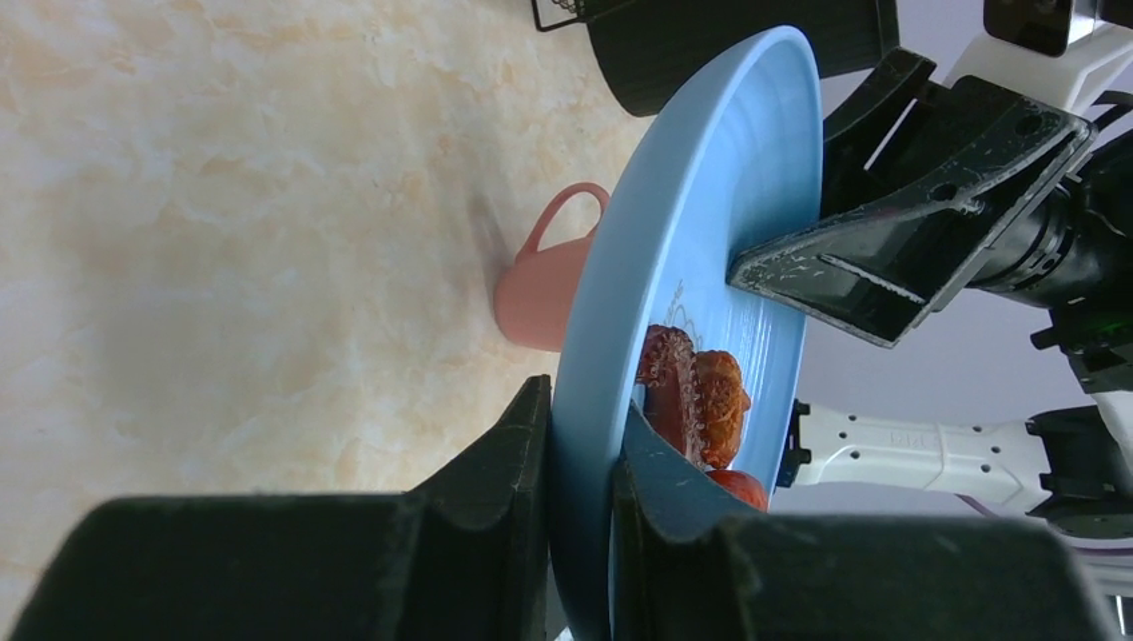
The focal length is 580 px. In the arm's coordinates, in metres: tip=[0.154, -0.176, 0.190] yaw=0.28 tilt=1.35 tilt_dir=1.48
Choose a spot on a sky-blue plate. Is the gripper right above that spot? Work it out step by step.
Sky-blue plate: at (718, 190)
Spot straight below the gripper: (207, 425)
Gap right in the picture ≈ 0.048 m
Gap up in the picture ≈ 0.074 m
Picture right, in the arm's axes = (cos(yaw), sin(yaw)) = (cos(0.28), sin(0.28)) = (0.961, 0.276)
Picture up, in the arm's axes = (-sin(yaw), cos(yaw)) = (-0.276, 0.961)
Move = gap right · picture right + gap up · picture up = 0.048 · (0.961, 0.276) + 0.074 · (-0.276, 0.961) = (0.026, 0.084) m
Target = tip + move = (0.154, -0.176) + (0.026, 0.084) = (0.180, -0.092) m
Length of the move = √(0.026² + 0.084²) = 0.088 m
Lined up (within 0.02 m)? 0.088 ≥ 0.02, so no
